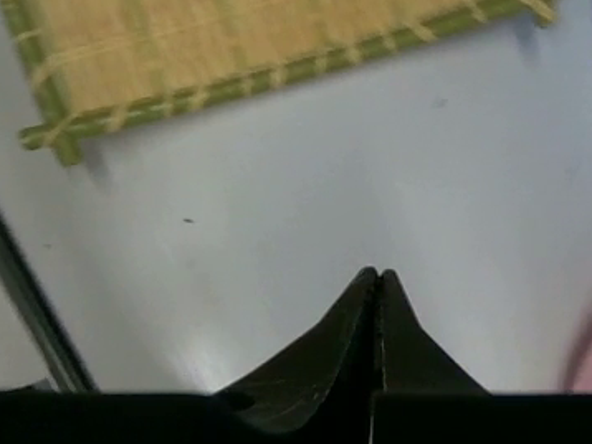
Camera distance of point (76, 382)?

Maybe 322 mm.

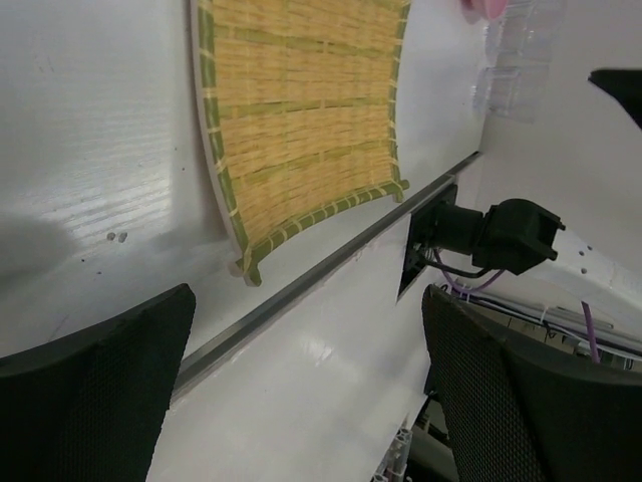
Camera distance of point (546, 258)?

Maybe 451 mm.

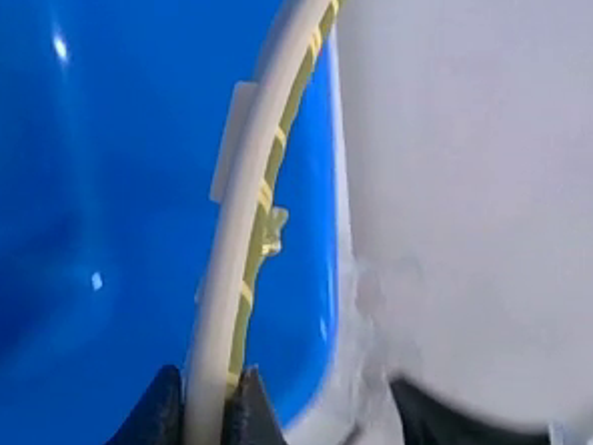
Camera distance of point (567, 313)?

Maybe 732 mm.

